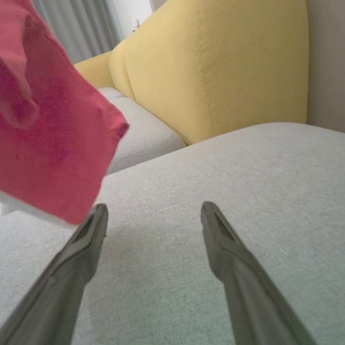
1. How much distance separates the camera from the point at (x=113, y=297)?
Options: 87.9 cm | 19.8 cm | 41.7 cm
19.8 cm
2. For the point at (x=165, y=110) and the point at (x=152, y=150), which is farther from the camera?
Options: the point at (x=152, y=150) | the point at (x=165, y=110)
the point at (x=165, y=110)
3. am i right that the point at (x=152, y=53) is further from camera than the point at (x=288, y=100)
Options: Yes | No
Yes
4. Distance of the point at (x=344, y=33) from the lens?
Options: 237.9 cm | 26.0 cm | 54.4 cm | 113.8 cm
54.4 cm
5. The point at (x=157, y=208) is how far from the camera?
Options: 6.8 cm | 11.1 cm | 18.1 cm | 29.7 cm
29.7 cm
